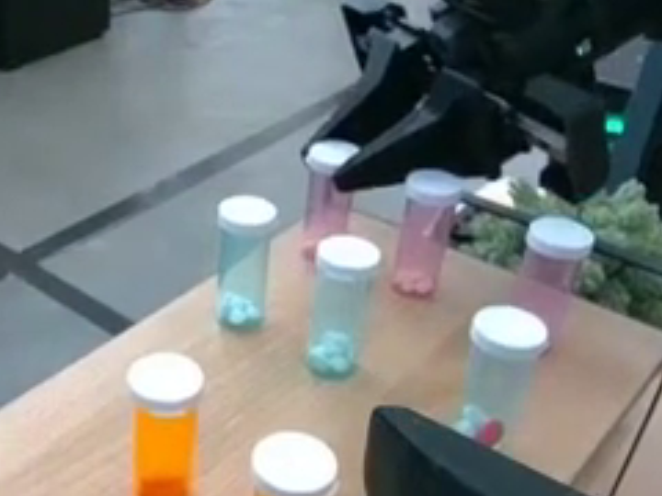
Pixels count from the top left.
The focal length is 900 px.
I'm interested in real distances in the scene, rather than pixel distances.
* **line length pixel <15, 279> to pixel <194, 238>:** 0.50 m
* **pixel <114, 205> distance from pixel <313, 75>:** 1.20 m
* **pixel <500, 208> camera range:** 0.58 m
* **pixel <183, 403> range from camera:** 0.30 m
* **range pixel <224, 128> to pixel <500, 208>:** 2.45 m
